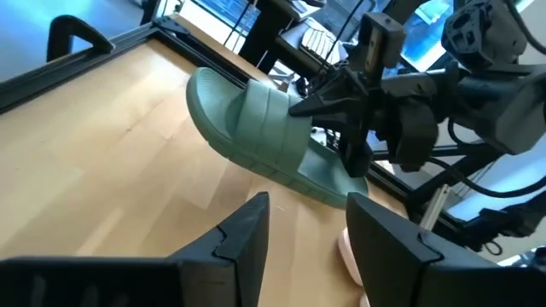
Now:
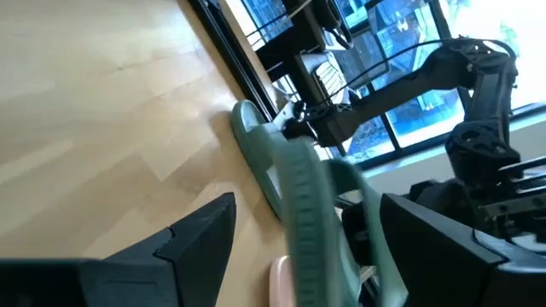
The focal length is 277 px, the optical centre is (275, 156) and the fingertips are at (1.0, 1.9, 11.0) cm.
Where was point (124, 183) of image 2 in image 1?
[177, 224]
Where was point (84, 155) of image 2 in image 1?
[134, 216]
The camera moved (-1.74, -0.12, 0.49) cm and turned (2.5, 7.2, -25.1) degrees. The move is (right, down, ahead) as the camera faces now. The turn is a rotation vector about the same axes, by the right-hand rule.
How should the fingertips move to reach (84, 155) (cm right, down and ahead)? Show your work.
In image 1: (134, 216)
Lens distortion: small, but the shift is too small to rely on once the turn is undone
Estimated depth ≈ 26.9 cm
Right of the camera ≈ -18.9 cm
Down from the camera ≈ -0.1 cm
From the fingertips = (right, down, depth) - fingertips = (-18.9, -0.1, 26.9) - (1.0, 1.9, 11.0) = (-19.9, -2.0, 15.9) cm
Between the fingers? no
